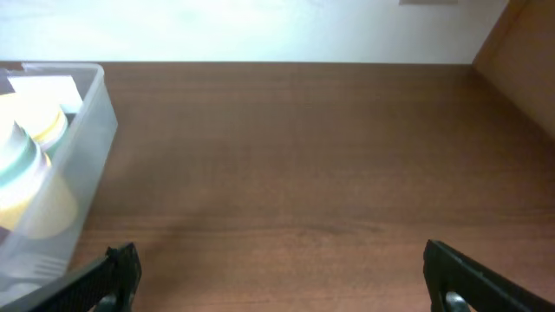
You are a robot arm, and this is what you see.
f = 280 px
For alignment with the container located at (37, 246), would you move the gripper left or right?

Left

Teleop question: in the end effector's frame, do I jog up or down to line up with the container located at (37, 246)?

Down

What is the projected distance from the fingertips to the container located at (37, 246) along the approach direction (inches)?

5 inches

